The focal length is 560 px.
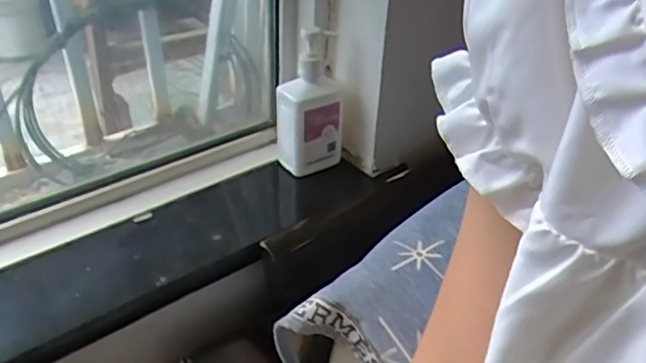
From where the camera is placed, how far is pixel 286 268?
0.67 m

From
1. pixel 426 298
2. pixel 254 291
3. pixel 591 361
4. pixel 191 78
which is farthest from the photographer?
pixel 191 78

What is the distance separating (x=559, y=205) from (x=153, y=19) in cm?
77.4

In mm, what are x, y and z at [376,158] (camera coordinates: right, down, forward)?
(73, -32, 766)

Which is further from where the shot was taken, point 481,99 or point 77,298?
point 77,298

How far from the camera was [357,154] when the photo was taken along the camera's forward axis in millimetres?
805

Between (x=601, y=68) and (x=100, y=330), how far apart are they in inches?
21.57

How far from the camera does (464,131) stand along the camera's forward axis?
0.855 ft

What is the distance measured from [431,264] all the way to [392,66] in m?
0.30

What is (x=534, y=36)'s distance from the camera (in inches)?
8.10

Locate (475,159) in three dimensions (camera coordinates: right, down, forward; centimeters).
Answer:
(6.8, -1.0, 24.9)

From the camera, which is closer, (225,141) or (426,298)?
(426,298)

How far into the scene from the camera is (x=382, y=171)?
2.597 feet

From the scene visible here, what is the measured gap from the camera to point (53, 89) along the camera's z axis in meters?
2.09

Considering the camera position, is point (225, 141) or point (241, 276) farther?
point (225, 141)

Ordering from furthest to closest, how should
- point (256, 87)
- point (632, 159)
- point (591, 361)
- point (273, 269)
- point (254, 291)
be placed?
point (256, 87), point (254, 291), point (273, 269), point (591, 361), point (632, 159)

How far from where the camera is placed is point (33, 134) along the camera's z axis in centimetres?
76.3

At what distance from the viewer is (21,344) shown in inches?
21.17

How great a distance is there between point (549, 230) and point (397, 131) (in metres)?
0.55

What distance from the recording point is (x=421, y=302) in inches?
17.64

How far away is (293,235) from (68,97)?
1.77 meters

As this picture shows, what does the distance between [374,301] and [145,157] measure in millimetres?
506

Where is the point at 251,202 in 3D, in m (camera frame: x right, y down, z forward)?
(-0.099, 0.029, 0.769)
